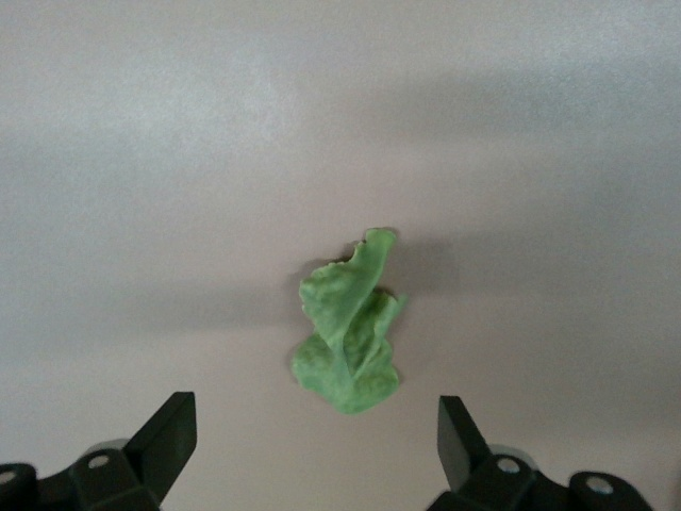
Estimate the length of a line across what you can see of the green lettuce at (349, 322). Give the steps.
Physical size ~ 10.8 cm
Edge pixels: (341, 412), (356, 245)
Size in the image = sqrt((356 - 341)**2 + (412 - 245)**2) = 168 px
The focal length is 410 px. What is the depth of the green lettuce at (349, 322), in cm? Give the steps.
Depth = focal length * physical size / size in the image = 410 * 10.8 / 168 = 26.4 cm
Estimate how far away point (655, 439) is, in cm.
30.4
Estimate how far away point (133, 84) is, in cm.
23.1
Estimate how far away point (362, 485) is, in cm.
32.7
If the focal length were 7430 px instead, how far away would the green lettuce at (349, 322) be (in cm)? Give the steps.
Depth = focal length * physical size / size in the image = 7430 * 10.8 / 168 = 477.6 cm
